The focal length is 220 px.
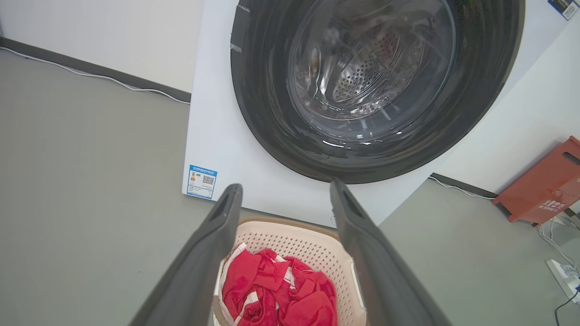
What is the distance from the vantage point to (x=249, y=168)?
57.0 centimetres

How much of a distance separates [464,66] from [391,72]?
0.411 ft

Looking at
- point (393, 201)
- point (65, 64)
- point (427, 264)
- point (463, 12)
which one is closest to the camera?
point (463, 12)

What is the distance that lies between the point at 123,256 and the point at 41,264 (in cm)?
14.5

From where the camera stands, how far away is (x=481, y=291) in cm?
75.9

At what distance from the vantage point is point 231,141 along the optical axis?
518 millimetres

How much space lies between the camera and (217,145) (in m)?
0.52

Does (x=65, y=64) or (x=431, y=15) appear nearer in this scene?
(x=431, y=15)

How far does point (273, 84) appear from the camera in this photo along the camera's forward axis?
41.9 cm

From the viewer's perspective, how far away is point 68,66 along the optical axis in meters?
0.96

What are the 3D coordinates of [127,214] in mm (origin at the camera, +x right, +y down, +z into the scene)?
(-409, 150, 559)

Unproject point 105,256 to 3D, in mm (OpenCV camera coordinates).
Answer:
(-400, 220, 474)

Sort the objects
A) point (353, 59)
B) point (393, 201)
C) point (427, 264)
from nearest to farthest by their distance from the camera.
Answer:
point (353, 59) → point (393, 201) → point (427, 264)

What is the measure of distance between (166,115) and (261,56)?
2.298 feet

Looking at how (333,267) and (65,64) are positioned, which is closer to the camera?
(333,267)

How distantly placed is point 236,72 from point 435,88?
38.7 centimetres

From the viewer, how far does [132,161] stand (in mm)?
685

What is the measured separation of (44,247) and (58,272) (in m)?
0.07

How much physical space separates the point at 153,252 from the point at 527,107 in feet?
5.14

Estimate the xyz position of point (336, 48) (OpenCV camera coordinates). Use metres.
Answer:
(0.095, -0.211, 0.432)

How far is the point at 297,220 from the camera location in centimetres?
71.3

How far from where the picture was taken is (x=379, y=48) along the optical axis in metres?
0.43

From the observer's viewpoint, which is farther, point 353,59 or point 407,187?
point 407,187
